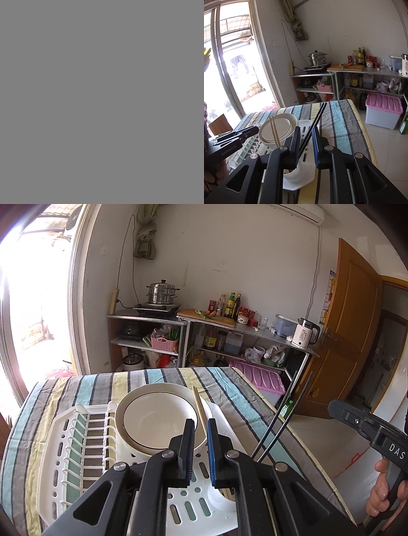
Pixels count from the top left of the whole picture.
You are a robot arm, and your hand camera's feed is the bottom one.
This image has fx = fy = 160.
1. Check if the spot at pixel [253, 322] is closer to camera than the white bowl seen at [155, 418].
no
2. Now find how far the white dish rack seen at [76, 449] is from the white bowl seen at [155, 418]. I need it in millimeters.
As the crow flies, the white bowl seen at [155, 418] to the white dish rack seen at [76, 449] is 170 millimetres.
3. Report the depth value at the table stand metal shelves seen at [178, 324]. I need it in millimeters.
Looking through the camera, the table stand metal shelves seen at [178, 324] is about 1082 millimetres away.
